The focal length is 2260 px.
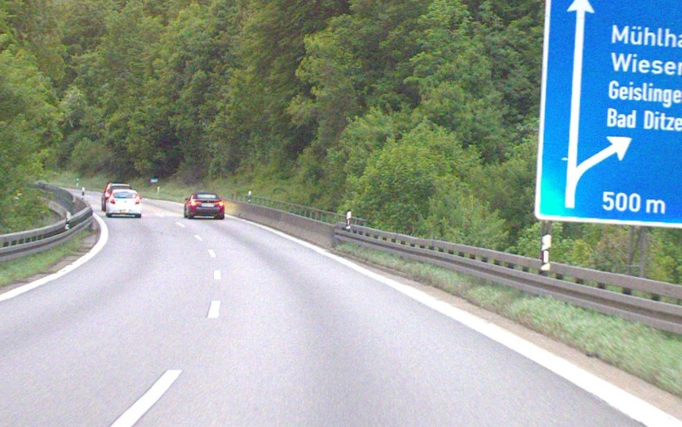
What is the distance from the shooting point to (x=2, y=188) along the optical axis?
70008 mm

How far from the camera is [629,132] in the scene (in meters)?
44.8

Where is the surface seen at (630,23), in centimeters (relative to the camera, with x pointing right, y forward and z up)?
(576, 4488, 376)

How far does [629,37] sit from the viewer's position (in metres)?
44.9

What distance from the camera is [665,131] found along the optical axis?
1767 inches

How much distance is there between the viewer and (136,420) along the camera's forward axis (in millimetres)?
16901

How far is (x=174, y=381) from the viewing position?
816 inches

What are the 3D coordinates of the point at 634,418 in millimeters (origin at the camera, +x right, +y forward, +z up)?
(2311, 17721, -1602)

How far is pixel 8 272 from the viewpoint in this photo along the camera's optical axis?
4455 centimetres

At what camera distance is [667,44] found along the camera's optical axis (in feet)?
147

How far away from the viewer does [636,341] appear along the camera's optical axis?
2475cm

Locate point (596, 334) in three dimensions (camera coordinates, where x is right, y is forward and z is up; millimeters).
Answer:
(3167, 27898, -1485)
